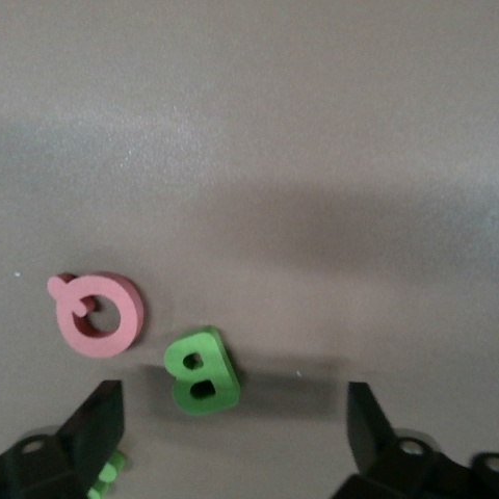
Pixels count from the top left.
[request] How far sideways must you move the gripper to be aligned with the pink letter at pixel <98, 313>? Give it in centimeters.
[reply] 5.4 centimeters left.
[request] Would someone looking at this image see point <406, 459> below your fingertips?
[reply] Yes.
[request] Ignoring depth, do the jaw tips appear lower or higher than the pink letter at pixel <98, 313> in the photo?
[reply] Lower.
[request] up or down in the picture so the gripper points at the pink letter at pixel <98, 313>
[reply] Up.
